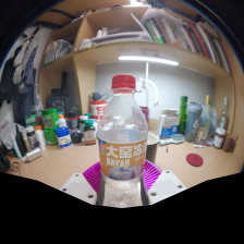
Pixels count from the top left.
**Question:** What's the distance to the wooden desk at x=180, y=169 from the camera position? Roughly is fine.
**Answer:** About 26 cm

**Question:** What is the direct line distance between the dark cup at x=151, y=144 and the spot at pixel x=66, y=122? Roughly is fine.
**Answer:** About 46 cm

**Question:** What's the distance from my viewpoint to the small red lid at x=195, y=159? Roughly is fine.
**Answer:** About 29 cm

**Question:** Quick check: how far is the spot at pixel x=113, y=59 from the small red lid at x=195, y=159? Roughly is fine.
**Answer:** About 71 cm

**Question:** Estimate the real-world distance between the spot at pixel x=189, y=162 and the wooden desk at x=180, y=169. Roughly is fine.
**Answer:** About 6 cm

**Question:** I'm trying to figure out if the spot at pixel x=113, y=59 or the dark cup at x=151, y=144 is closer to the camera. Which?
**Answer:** The dark cup at x=151, y=144

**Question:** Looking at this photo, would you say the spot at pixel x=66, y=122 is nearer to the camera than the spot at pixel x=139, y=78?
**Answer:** Yes

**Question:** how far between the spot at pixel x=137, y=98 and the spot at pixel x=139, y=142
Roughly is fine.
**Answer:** About 69 cm

